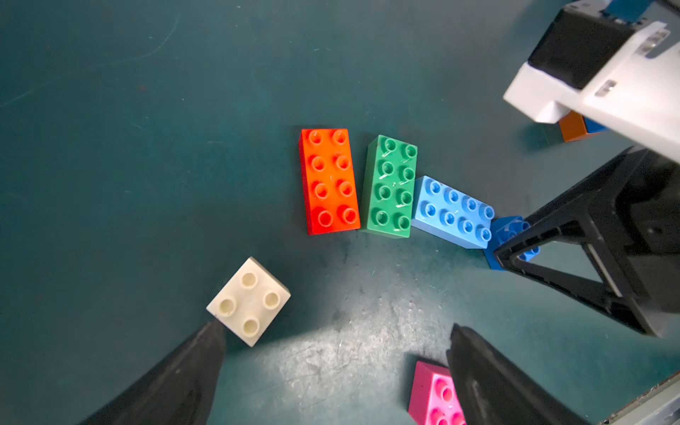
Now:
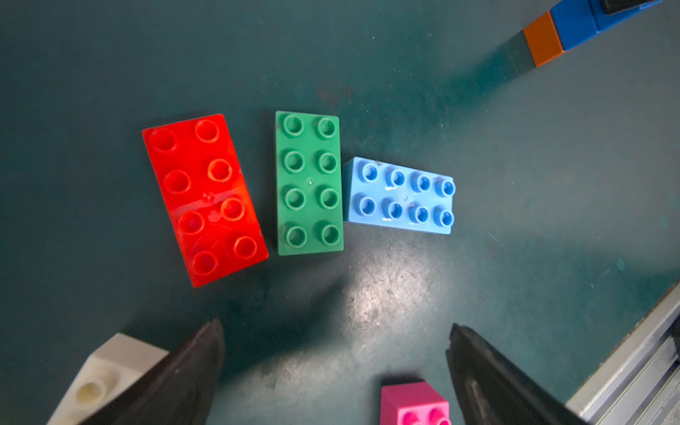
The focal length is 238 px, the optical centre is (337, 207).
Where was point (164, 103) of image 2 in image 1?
[306, 116]
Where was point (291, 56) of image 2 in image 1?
[387, 102]
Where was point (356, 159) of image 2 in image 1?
[425, 177]
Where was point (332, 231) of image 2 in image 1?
[405, 220]
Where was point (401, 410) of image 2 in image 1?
[435, 375]
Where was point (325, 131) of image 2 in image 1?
[409, 153]
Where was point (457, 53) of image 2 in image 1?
[502, 121]
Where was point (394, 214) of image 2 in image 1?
[448, 221]
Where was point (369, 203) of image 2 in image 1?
[431, 209]
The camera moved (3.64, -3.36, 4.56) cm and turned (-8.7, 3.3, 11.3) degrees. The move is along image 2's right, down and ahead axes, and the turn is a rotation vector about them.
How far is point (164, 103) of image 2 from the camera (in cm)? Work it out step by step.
Match in image 1: (306, 116)
Lens distortion: small, but non-square pixels can throw off triangulation
Estimated depth: about 11.3 cm
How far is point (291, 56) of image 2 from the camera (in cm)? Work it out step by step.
Match in image 1: (387, 102)
Lens distortion: small, but non-square pixels can throw off triangulation
Estimated depth: about 13.3 cm
